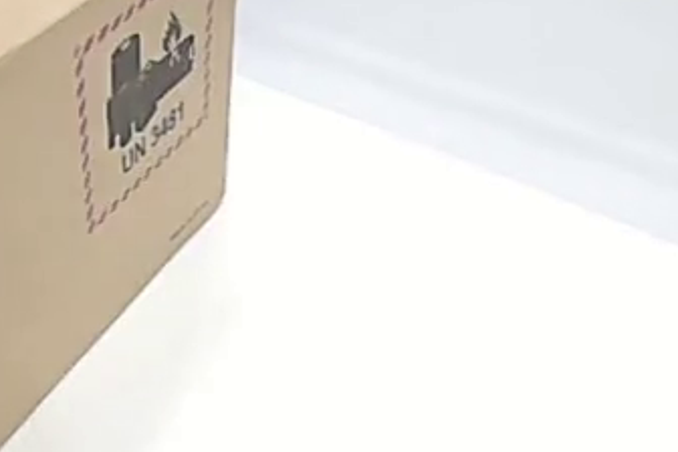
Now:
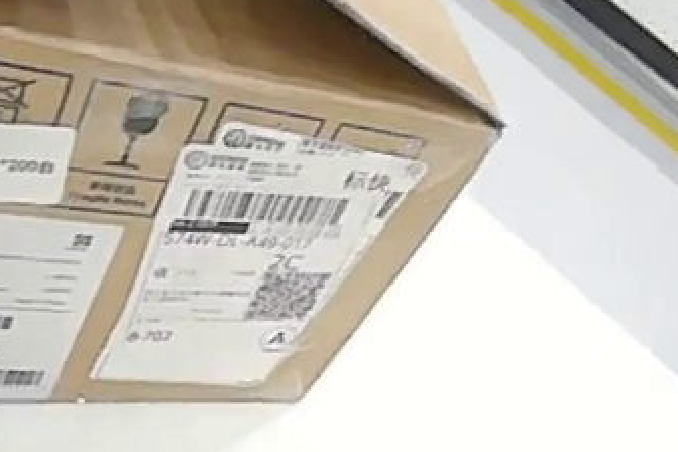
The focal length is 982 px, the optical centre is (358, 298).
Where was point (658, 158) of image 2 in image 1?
out of view
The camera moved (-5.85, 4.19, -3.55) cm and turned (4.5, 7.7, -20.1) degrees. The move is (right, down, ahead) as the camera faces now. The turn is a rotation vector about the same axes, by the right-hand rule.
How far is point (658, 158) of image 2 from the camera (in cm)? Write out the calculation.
Same point in image 1: out of view, so can't triangulate
Depth ≈ 219.3 cm
